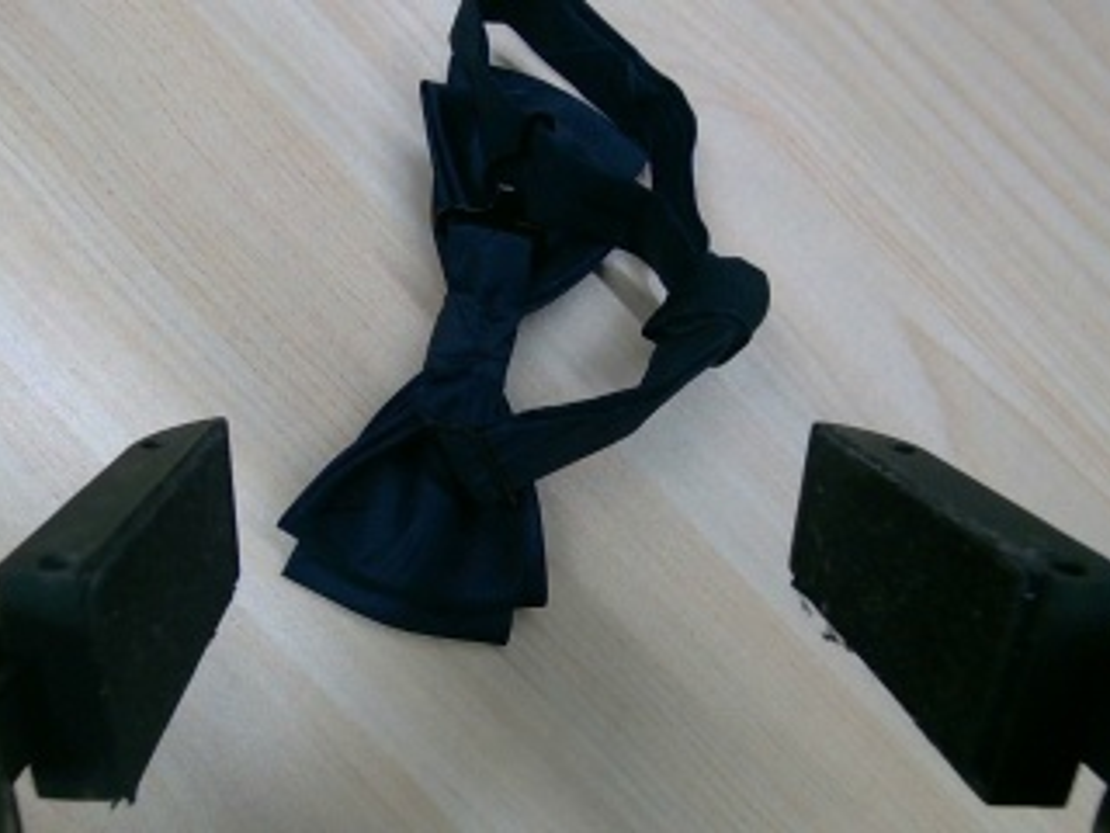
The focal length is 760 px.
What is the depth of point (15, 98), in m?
0.160
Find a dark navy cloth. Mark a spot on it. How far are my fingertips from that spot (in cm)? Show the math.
Where the fingertips would meet: pixel (509, 459), depth ≈ 11.2 cm
Dark navy cloth: pixel (411, 522), depth ≈ 15.1 cm
Ahead = object depth − fingertip depth = 15.1 − 11.2 = 3.9 cm
Right of the fingertips ≈ -1.7 cm
Down from the fingertips ≈ 1.5 cm
Straight-line distance = √(ahead² + right² + down²) = √(3.9² + (-1.7)² + 1.5²) = 4.5 cm
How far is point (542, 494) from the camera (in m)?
0.164
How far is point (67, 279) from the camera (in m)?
0.159
